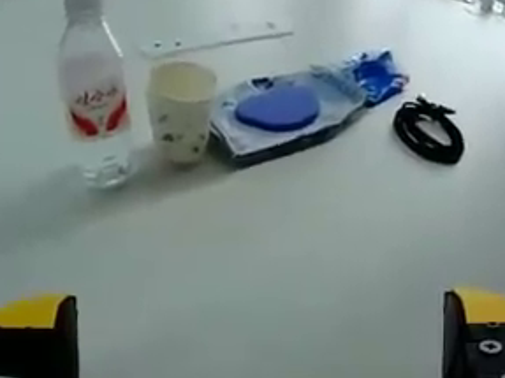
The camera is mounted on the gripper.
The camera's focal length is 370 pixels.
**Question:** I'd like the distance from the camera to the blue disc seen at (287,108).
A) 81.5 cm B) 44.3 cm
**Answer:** B

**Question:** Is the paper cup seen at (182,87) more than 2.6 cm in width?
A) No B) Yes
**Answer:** B

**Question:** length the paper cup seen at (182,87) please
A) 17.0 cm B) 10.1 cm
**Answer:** B

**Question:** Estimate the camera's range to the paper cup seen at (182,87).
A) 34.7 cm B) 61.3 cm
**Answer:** A

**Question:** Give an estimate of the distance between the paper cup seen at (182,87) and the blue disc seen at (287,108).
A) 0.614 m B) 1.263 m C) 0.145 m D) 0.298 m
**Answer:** C

